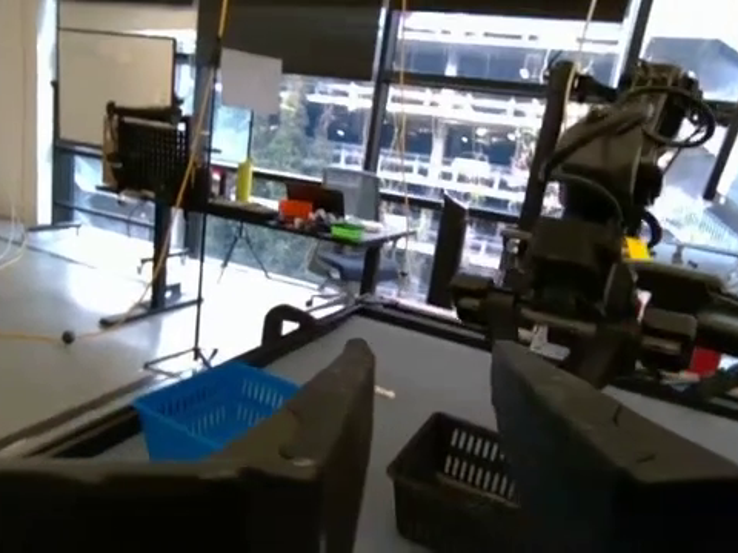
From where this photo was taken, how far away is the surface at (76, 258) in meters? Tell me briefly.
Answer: I'd estimate 3.67 metres.
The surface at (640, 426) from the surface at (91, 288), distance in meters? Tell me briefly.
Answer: 3.59 metres or so.
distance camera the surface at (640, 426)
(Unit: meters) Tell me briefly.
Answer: Its depth is about 0.07 metres.
